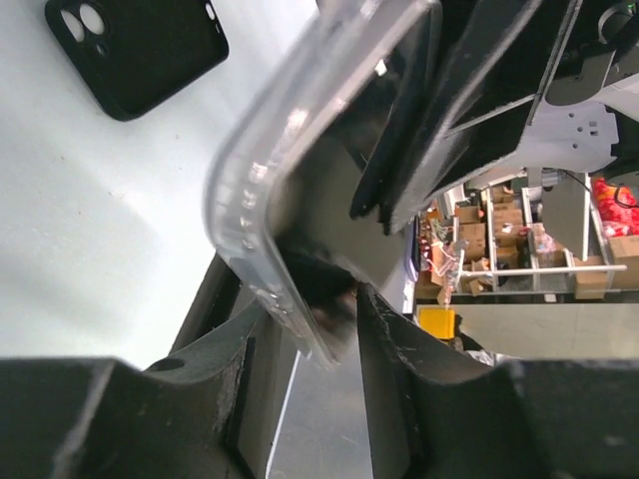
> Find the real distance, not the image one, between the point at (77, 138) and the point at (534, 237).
Roughly 4708 mm.
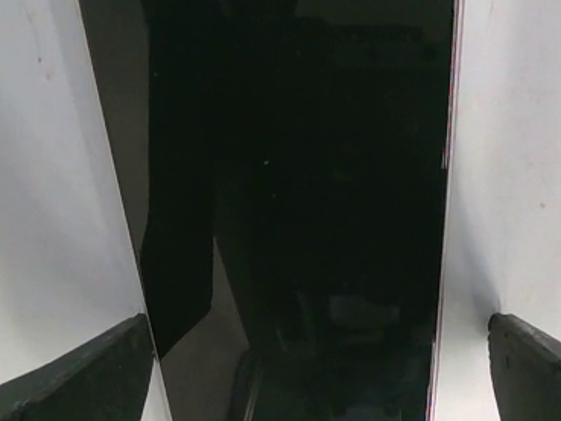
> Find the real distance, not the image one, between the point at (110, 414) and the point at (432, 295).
Roughly 77 mm.
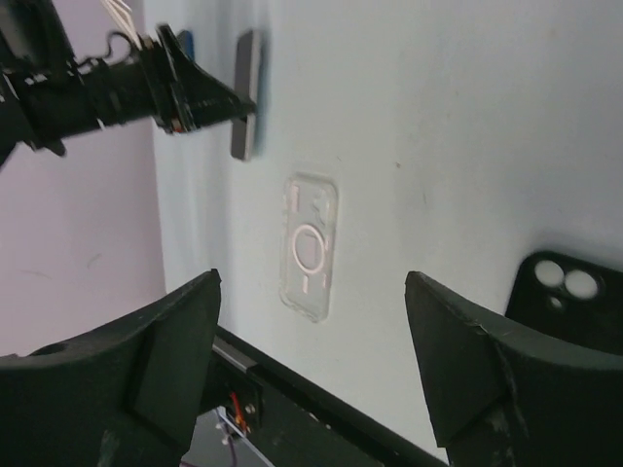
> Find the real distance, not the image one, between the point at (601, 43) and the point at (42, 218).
Roughly 798 mm.
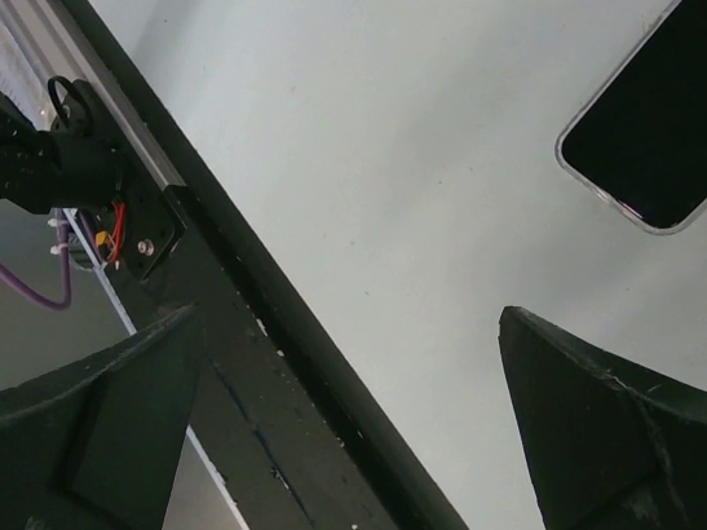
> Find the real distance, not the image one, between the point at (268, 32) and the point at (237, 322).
Roughly 219 mm.
